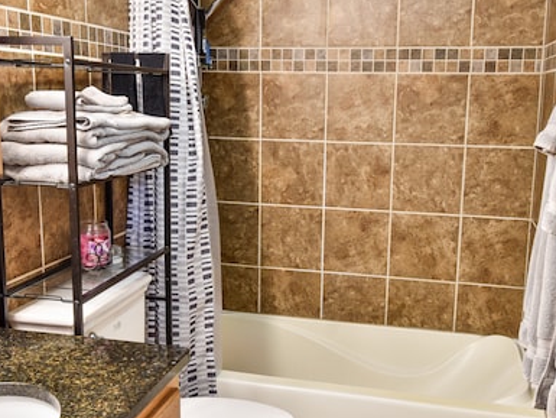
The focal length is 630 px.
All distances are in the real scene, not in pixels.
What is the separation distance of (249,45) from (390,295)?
1.29 meters

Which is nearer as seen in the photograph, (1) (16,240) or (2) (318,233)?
(1) (16,240)

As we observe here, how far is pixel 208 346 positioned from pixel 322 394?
46 centimetres

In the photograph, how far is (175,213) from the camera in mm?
2240

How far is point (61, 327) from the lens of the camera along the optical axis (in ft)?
5.41

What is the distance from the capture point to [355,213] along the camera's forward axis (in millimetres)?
2821

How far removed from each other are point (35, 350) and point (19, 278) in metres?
0.39

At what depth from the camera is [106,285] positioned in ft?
5.72

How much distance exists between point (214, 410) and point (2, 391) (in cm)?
89

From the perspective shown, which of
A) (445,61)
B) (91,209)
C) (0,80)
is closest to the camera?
(0,80)

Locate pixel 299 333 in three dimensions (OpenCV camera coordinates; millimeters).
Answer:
(100, 573, 2909)

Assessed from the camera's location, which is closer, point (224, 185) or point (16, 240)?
point (16, 240)

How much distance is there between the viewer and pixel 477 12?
2.56 m

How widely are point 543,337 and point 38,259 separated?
1.35 meters

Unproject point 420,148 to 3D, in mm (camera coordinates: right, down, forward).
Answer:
(614, -261, 2704)

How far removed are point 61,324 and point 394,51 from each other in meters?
1.76

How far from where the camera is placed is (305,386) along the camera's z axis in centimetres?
229

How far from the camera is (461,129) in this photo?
2645 mm

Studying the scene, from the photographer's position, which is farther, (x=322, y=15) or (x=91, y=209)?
(x=322, y=15)

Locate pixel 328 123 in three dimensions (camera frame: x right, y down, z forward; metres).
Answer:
(0.22, -0.38, 2.78)

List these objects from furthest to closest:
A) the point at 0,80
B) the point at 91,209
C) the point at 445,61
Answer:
the point at 445,61, the point at 91,209, the point at 0,80

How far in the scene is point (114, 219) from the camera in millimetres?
2274

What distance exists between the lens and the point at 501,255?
2687 mm
